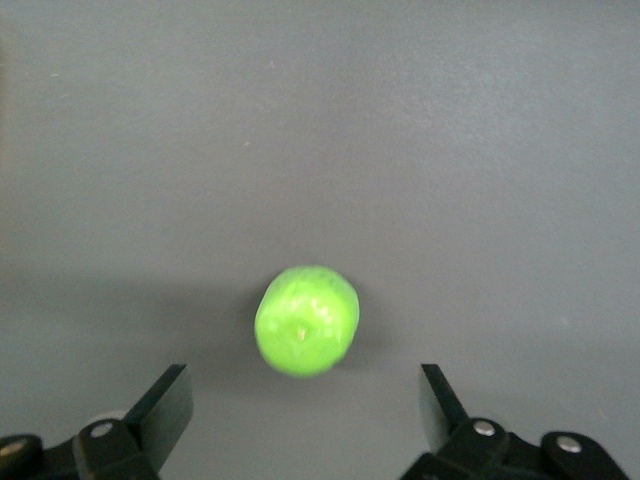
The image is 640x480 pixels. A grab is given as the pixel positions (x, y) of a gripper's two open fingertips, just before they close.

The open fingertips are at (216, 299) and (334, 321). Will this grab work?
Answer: No

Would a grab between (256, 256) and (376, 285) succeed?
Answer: No

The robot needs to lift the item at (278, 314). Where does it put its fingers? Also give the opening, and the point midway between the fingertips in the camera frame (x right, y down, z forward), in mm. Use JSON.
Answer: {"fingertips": [[246, 303], [367, 333]], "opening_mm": 90, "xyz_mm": [-12, 56, 279]}

